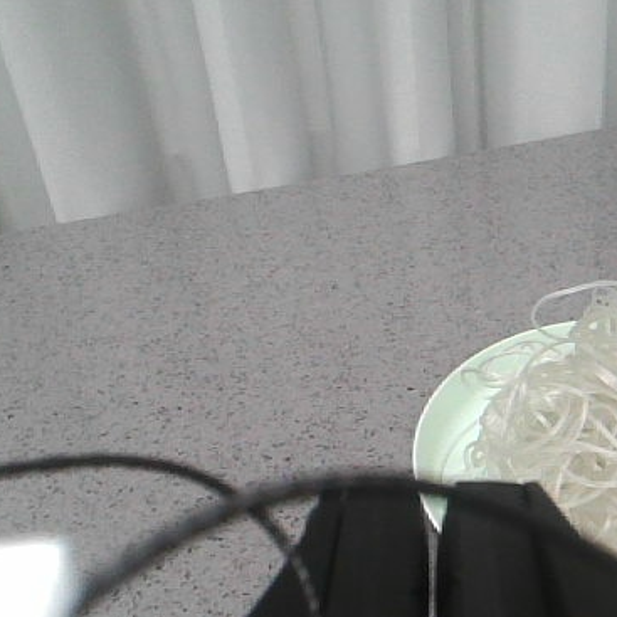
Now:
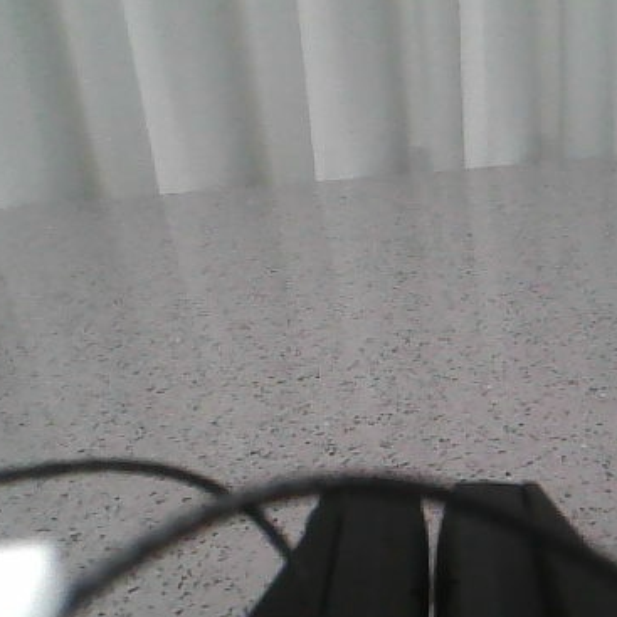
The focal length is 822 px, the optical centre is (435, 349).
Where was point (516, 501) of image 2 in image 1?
on the gripper
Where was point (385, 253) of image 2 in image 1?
[144, 371]
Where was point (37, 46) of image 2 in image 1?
out of view
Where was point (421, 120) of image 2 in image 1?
[174, 140]
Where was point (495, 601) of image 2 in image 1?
on the gripper
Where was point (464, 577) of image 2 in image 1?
on the gripper
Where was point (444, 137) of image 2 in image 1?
[204, 159]
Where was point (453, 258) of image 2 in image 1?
[220, 379]
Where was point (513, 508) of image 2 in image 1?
on the gripper
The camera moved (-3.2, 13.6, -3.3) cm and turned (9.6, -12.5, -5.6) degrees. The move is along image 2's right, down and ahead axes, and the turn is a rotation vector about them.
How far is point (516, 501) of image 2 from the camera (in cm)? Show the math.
Match in image 1: it moves with the camera, so can't triangulate
Depth ≈ 10.8 cm
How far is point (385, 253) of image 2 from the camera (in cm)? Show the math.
Match in image 1: (144, 371)
Lens distortion: small
With the camera's turn undone = (144, 371) rotated by (-9.6, 12.5, 5.6) degrees = (324, 487)
Parallax in y = 487 − 253 = 234 px
Pixels from centre = 487 − 349 = 138 px
Depth = (focal length × move down − pixels from centre × move ahead) ÷ parallax = (822 × 13.6 − 138 × (-3.3)) ÷ 234 = (11179.2 − (-455.4)) ÷ 234 = 11634.6 ÷ 234 = 49.7 cm
